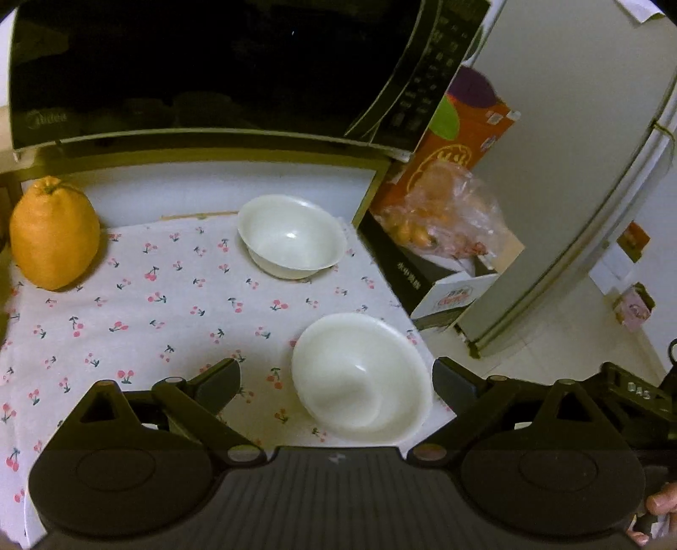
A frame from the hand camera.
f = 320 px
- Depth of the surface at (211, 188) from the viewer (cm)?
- 32.2 centimeters
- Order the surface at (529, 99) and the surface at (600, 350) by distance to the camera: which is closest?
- the surface at (529, 99)
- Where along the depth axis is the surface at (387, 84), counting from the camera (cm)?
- 24.6 centimeters
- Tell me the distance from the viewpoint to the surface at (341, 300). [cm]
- 32.3 centimeters
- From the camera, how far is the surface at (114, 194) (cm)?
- 25.9 centimeters
